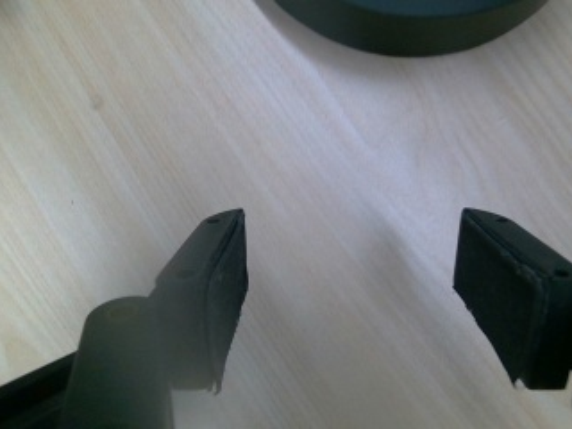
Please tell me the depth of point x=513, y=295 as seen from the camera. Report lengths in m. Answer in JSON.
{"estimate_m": 0.073}

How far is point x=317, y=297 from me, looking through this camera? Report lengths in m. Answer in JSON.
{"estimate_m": 0.150}

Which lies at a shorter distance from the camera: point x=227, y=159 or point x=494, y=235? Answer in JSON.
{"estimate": "point x=494, y=235"}

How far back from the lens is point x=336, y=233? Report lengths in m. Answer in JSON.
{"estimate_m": 0.151}

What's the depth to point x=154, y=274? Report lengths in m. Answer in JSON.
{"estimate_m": 0.157}

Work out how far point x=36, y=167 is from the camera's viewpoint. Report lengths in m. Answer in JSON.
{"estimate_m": 0.165}

